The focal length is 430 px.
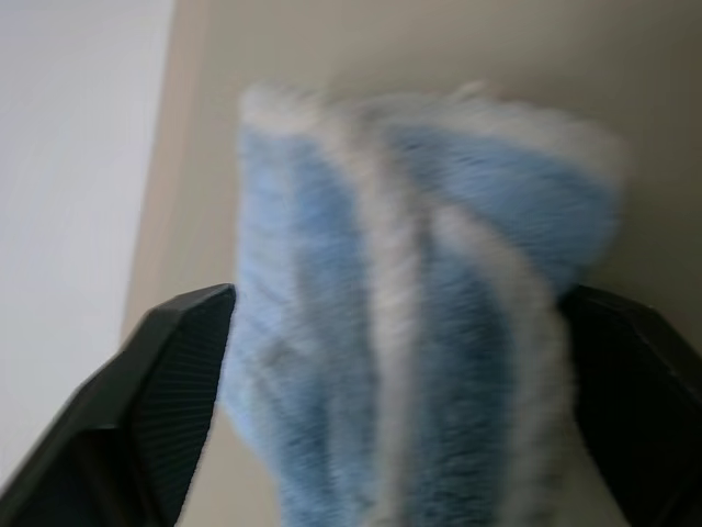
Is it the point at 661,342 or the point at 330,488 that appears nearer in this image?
the point at 661,342

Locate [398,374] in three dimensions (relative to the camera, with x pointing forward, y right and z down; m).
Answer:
(0.072, 0.009, 0.019)

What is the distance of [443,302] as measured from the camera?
71 mm

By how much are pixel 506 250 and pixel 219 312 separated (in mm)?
56

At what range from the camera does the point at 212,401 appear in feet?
0.279

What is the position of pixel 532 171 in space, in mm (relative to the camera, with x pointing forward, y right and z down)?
(74, 32, -16)

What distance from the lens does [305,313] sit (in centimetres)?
9.9

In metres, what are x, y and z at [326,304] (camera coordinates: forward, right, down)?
(0.093, -0.004, 0.009)

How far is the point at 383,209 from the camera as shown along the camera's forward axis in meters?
0.075

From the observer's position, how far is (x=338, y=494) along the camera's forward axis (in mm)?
87

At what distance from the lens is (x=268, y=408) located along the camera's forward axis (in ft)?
0.346

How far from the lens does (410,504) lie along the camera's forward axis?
71 millimetres

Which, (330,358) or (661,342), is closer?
(661,342)

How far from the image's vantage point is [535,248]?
74 mm

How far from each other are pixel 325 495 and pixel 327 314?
0.038 m

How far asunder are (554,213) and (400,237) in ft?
0.087

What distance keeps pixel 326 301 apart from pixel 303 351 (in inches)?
0.57

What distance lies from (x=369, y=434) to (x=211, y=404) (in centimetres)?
3.1

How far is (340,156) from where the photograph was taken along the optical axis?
0.276 feet

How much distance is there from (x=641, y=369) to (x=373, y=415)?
0.043m
